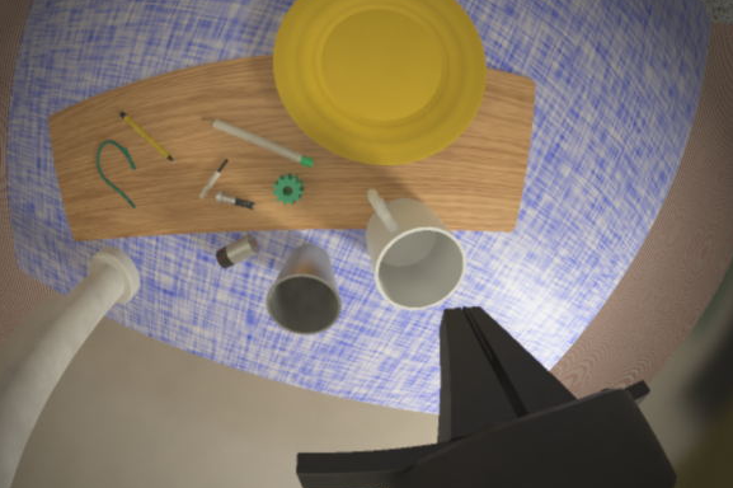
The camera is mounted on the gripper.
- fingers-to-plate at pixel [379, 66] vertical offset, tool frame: 11.3 cm up
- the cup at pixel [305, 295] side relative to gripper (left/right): Left
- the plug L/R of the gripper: Left
